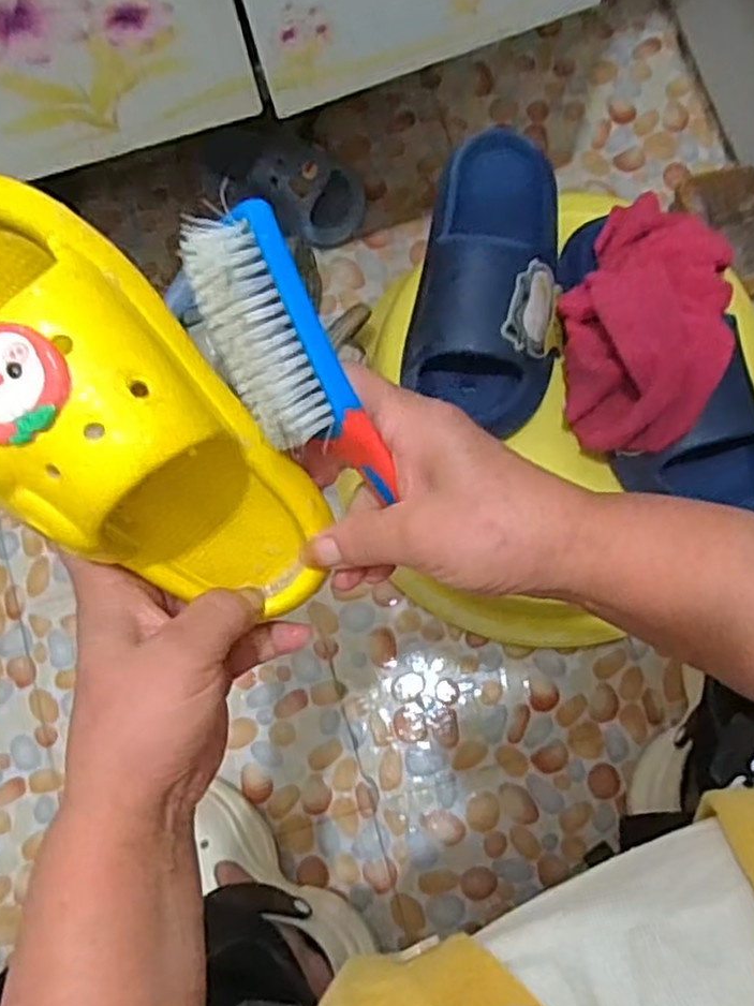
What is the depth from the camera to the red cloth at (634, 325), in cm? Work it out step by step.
Edge pixels: (645, 194), (645, 454)
Real size across the view: about 19.8 cm
Size in pixels = 454 - 194 = 260 px
Focal length: about 770 px
Distance = focal length * real size / size in pixels = 770 * 19.8 / 260 = 58.6 cm
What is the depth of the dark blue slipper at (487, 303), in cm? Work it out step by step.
Edge pixels: (527, 140), (466, 414)
Real size across the view: about 23.1 cm
Size in pixels = sqrt((527 - 466)^2 + (414 - 140)^2) = 281 px
Distance = focal length * real size / size in pixels = 770 * 23.1 / 281 = 63.3 cm
